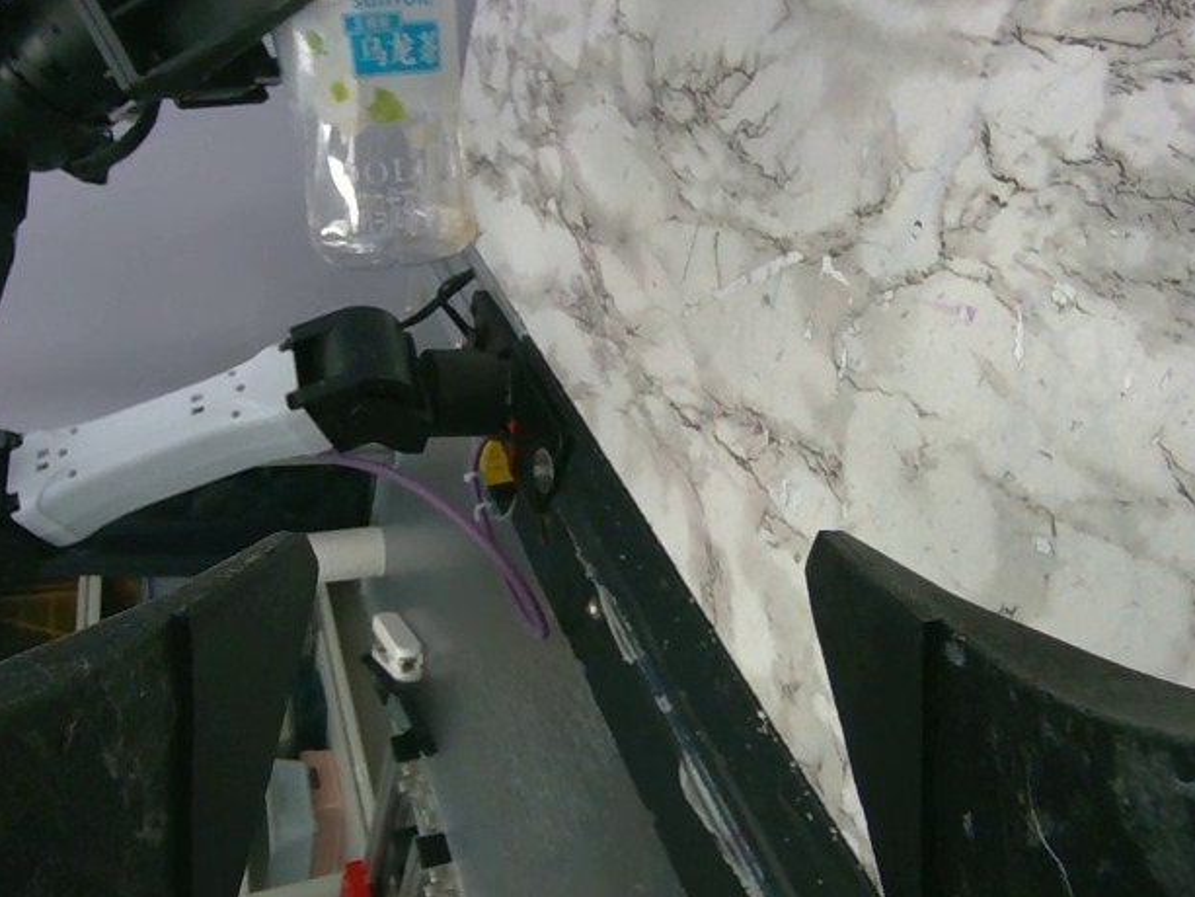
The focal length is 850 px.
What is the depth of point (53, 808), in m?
0.08
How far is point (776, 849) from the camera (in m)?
0.37
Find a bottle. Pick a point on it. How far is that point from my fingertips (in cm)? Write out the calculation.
Where the fingertips would meet: pixel (556, 543), depth ≈ 14.9 cm
Bottle: pixel (367, 47), depth ≈ 28.1 cm
Ahead = object depth - fingertip depth = 28.1 - 14.9 = 13.2 cm
Right of the fingertips ≈ -6.9 cm
Down from the fingertips ≈ -14.9 cm
Distance = √(ahead² + right² + down²) = √(13.2² + (-6.9)² + (-14.9)²) = 21.1 cm
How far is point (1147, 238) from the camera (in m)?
0.22
